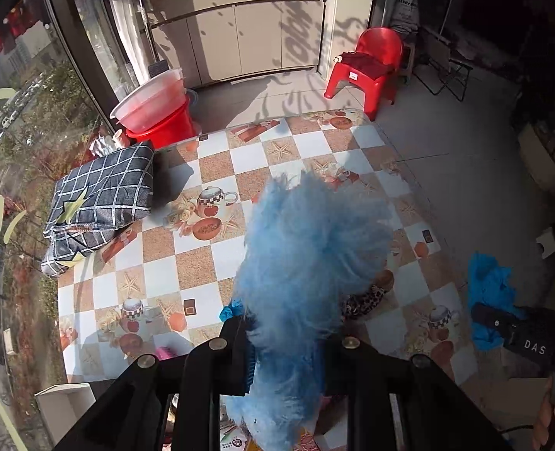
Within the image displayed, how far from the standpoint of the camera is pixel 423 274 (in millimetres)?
349

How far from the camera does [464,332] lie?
29.5 centimetres

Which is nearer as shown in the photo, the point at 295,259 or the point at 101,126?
the point at 295,259

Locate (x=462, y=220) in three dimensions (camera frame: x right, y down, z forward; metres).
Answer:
(1.006, -0.044, 1.012)

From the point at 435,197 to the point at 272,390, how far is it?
4.363ft

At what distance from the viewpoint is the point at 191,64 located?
1233 mm

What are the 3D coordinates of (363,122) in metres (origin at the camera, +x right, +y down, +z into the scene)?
(0.200, -0.244, 0.495)

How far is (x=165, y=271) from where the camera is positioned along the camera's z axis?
36.6 centimetres

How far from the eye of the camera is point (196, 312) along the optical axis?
33.7 cm

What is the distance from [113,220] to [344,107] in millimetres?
1484

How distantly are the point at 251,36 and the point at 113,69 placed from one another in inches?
38.55

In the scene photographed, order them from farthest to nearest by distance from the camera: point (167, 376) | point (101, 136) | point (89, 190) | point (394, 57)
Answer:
point (394, 57) → point (101, 136) → point (89, 190) → point (167, 376)

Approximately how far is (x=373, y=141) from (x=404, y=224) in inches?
8.11

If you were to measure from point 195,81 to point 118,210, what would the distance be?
1458 mm

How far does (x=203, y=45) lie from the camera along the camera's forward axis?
3.743 ft

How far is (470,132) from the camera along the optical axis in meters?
1.348

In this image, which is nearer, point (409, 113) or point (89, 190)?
point (89, 190)

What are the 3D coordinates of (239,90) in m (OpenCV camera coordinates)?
(-0.271, -0.960, 1.474)

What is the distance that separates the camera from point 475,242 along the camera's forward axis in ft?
3.130

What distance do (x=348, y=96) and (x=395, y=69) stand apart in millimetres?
407

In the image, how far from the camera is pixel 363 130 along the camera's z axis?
0.486 metres

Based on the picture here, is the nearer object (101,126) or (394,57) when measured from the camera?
(101,126)

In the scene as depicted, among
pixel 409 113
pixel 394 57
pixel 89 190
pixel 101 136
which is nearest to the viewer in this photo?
pixel 89 190
